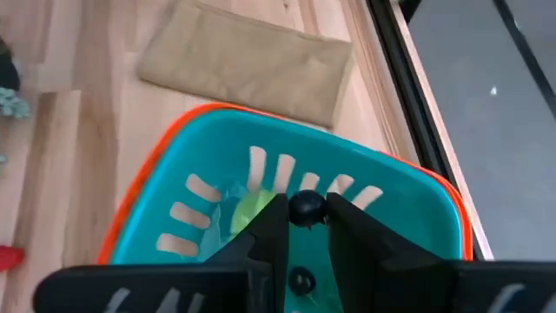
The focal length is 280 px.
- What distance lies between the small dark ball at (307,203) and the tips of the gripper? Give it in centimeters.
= 0.8
